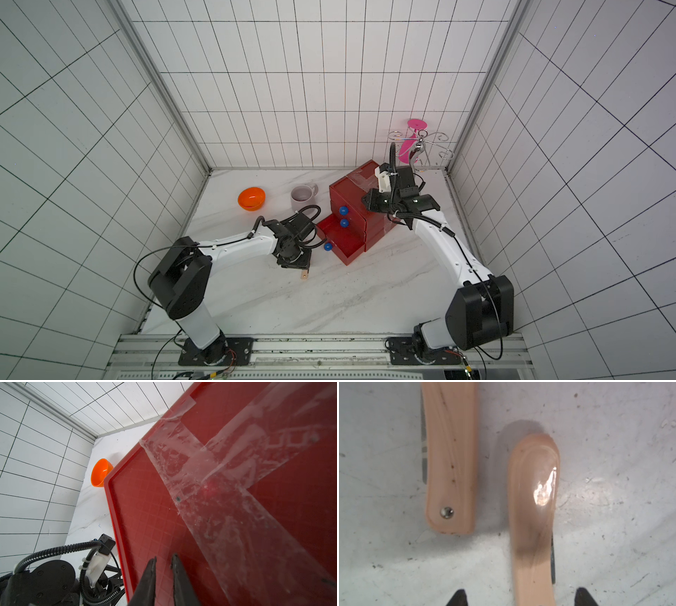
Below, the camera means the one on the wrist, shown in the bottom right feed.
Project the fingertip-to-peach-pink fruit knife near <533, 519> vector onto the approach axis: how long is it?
~0.018 m

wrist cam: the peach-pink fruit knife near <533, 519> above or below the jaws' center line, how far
0.024 m up

